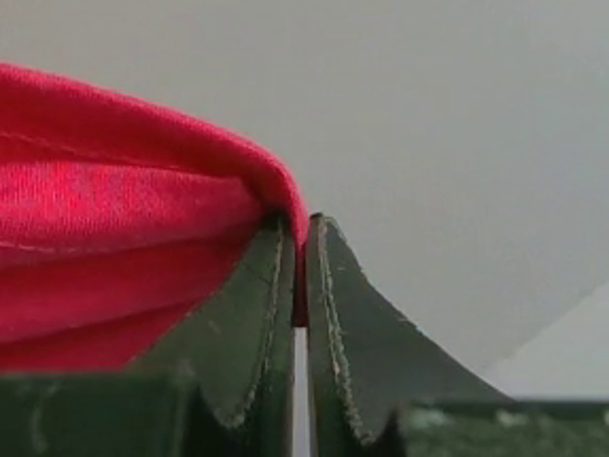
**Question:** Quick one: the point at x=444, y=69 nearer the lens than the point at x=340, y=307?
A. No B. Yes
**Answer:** A. No

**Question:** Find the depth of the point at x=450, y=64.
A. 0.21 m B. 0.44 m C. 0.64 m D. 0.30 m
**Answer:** B. 0.44 m

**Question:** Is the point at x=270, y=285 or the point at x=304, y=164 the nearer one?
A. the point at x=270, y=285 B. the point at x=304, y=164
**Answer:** A. the point at x=270, y=285

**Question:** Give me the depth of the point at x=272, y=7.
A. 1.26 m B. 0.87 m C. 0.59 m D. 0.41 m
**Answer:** D. 0.41 m

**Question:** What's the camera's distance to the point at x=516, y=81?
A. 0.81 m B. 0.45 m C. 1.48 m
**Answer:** B. 0.45 m

